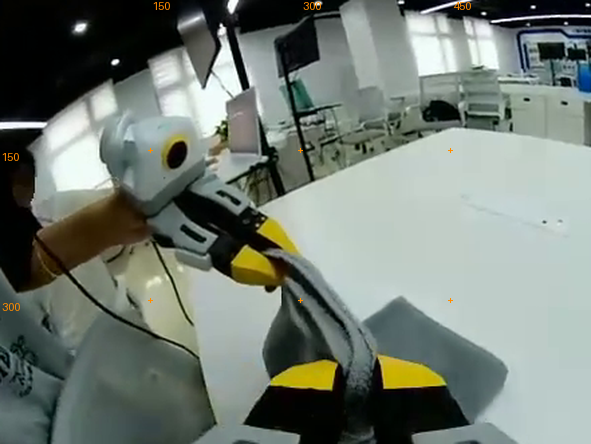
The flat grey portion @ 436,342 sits 0.27 m from the camera.
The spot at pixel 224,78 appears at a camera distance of 4.32 m.
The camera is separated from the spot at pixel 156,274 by 2.66 m.
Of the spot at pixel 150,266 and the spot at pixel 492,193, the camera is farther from the spot at pixel 150,266.
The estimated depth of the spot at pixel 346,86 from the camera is 4.79 m.
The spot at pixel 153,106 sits 4.12 m from the camera.
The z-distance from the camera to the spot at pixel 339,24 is 4.45 m.
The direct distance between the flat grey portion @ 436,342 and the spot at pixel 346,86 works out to 5.29 m.
